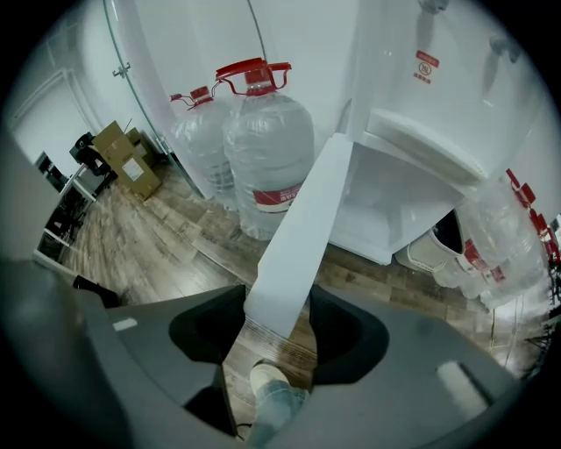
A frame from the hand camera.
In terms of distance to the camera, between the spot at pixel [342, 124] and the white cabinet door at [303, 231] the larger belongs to the spot at pixel [342, 124].
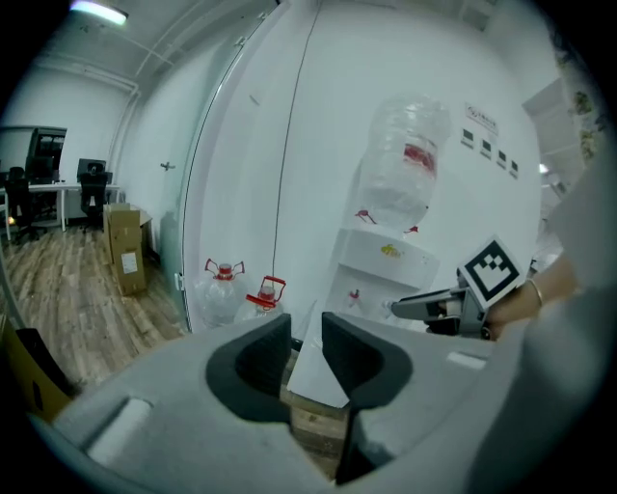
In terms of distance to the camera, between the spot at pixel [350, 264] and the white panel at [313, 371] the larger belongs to the white panel at [313, 371].
